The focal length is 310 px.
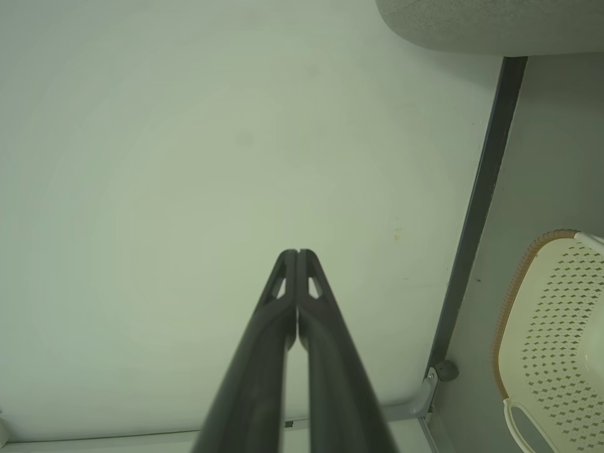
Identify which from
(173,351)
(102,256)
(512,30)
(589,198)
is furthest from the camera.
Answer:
(173,351)

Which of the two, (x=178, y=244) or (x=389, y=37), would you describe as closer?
(x=389, y=37)

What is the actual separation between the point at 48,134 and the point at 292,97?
0.432m

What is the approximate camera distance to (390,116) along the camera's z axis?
1.964 feet

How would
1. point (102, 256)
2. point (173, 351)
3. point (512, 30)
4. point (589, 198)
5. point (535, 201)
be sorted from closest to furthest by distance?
point (512, 30), point (589, 198), point (535, 201), point (102, 256), point (173, 351)

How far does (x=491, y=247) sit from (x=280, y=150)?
524mm

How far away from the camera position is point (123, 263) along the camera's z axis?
67.5cm

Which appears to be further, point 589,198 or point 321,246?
point 321,246

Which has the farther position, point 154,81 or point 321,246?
point 321,246

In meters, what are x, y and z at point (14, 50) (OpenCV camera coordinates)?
(-0.453, -0.278, 0.493)

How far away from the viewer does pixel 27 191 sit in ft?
1.931

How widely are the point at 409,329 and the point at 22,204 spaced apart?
94.7cm

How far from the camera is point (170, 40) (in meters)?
0.514

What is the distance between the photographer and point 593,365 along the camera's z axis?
45.0 cm

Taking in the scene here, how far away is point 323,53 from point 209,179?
1.002ft

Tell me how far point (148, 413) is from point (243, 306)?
0.511 m

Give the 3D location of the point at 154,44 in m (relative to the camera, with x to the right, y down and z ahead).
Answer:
(-0.236, -0.291, 0.514)

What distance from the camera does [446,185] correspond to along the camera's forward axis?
67.0 centimetres

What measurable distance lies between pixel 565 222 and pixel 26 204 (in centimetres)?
99.0

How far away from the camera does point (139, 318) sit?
74.3cm

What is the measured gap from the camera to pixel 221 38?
51.9 centimetres

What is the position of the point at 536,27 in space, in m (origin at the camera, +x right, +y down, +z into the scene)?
(0.211, -0.180, 0.275)

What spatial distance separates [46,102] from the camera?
531mm
